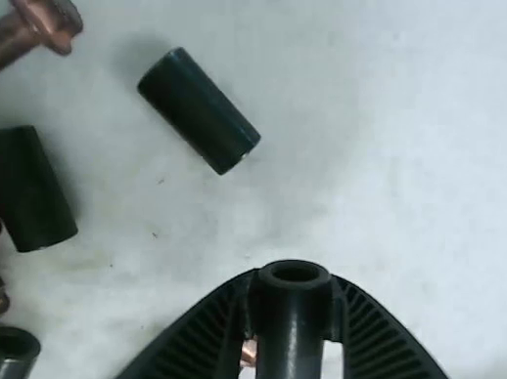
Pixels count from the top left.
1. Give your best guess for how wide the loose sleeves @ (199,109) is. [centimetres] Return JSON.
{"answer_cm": 1.8}
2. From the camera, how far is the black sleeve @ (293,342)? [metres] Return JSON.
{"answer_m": 0.119}
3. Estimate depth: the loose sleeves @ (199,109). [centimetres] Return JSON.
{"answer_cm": 13.4}
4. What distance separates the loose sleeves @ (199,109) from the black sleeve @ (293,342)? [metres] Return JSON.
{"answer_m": 0.074}
